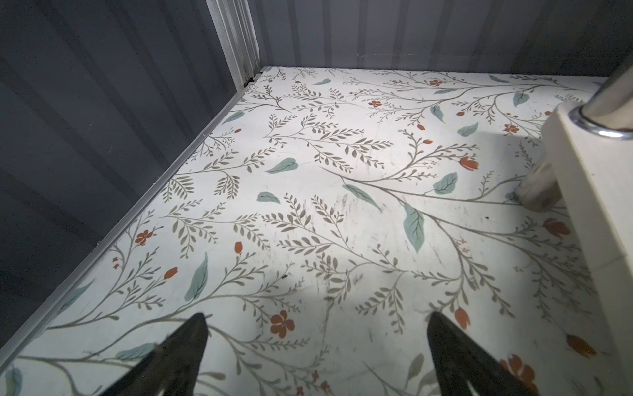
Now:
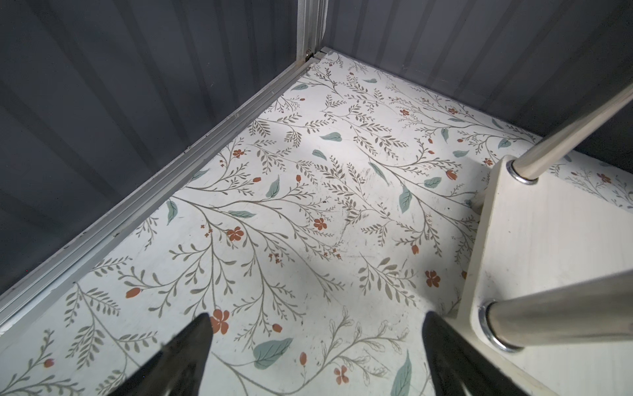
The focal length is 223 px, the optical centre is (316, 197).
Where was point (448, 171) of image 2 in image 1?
[462, 160]
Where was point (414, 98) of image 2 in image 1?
[382, 83]
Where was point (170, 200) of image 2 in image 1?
[13, 367]
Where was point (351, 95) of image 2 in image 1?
[301, 105]
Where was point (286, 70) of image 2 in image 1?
[225, 106]
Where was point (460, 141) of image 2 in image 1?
[461, 114]
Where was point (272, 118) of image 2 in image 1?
[196, 168]
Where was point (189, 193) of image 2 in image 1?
[51, 341]
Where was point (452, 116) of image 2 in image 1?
[437, 89]
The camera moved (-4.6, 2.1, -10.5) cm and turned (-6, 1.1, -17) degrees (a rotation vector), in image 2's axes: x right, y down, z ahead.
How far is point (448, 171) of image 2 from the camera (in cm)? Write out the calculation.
Match in image 1: (462, 160)
Lens distortion: small
Without the rotation = (462, 160) rotated by (6, -1.1, 17) degrees = (466, 181)
Disparity in x = 466 - 448 = 18 px
Pixels from centre = 466 - 316 = 150 px
Depth = (focal length · move right - pixels from centre · move ahead) / disparity = (223 · (-4.6) - 150 · (-10.5)) / 18 = (-1025.8 - (-1575)) / 18 = 549.2 / 18 = 30.5 cm
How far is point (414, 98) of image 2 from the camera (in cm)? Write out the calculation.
Match in image 1: (382, 83)
Lens distortion: small, but non-square pixels can throw off triangulation
Depth by eye ≈ 39.6 cm
